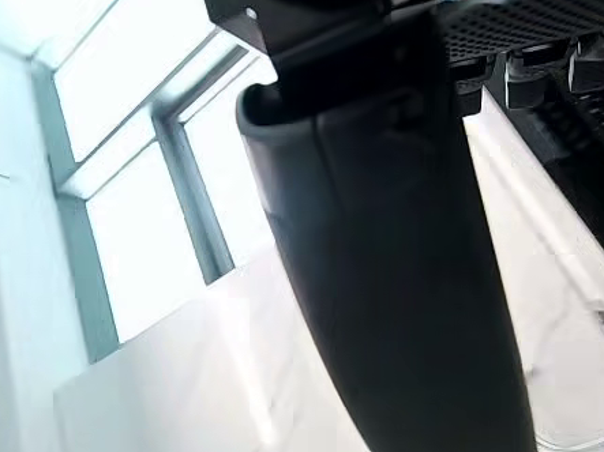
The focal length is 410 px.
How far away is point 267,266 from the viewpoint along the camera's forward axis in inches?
49.87

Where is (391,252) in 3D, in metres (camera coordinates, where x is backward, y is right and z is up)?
(-0.052, 0.012, -0.003)

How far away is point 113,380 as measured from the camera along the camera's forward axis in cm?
148.9

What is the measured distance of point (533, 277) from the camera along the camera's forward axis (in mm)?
730

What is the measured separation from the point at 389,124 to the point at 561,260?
828 mm

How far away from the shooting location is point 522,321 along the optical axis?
2.335 feet

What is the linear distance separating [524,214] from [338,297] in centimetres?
83.7

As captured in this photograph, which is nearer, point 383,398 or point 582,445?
point 383,398

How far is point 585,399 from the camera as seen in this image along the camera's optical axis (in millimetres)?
643

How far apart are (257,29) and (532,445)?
7.4 centimetres

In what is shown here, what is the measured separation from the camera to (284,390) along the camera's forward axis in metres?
1.151

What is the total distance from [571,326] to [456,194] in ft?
2.643

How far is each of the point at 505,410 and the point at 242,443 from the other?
50.66 inches

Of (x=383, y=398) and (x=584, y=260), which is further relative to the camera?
(x=584, y=260)

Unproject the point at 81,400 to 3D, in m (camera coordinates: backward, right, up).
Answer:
(-1.554, -0.784, -0.630)

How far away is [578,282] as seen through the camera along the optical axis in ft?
2.305

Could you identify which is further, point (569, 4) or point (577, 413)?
point (577, 413)

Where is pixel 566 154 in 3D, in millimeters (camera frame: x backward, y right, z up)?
(-791, 537, 146)

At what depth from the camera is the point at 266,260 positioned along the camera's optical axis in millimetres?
1274

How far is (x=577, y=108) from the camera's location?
808 mm

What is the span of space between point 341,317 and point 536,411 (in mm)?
784
